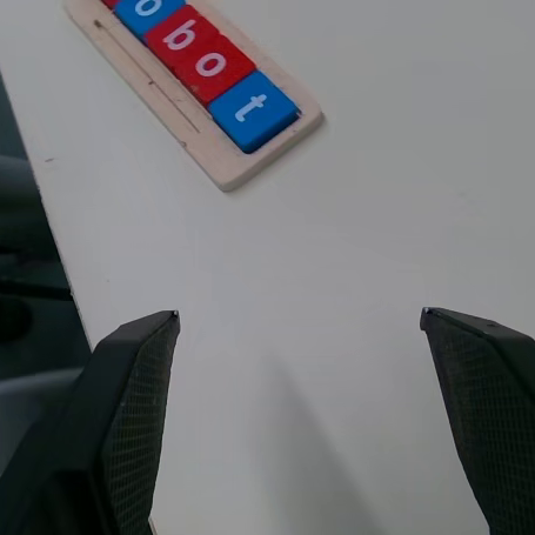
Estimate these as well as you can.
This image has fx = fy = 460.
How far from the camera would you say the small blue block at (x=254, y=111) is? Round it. Around 22 centimetres.
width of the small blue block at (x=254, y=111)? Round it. About 3 centimetres, judging by the image.
